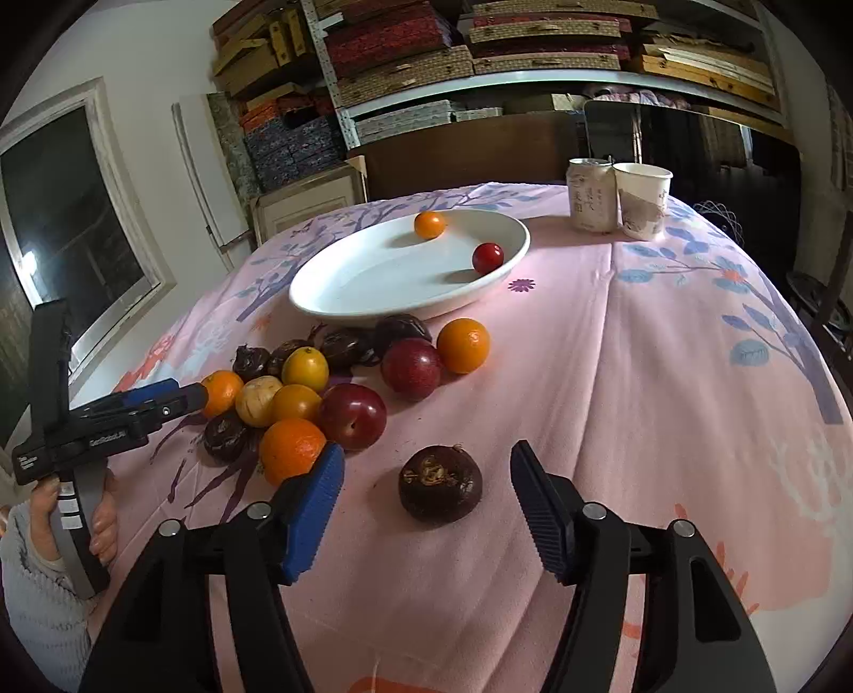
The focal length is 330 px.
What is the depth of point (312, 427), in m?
0.17
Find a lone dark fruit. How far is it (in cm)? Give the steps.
Location: (440, 485)
Edge pixels: (397, 485), (482, 485)
Size in pixels = 482 - 397 = 85 px
Physical size ≈ 4.0 cm
Distance from the camera = focal length * physical size / size in pixels = 330 * 4.0 / 85 = 15.5 cm
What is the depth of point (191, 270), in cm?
115.0
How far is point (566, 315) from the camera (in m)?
0.24
